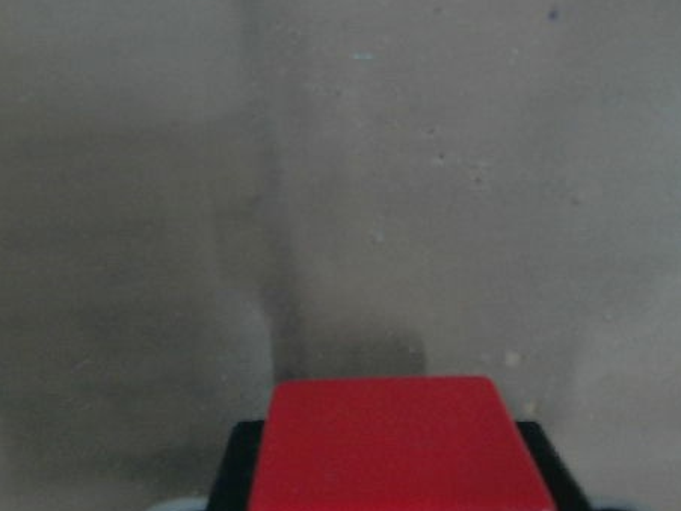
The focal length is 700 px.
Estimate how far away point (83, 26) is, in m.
0.149
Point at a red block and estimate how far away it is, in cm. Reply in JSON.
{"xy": [385, 472], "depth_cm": 12.1}
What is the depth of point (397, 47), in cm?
15.2
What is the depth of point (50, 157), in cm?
15.6
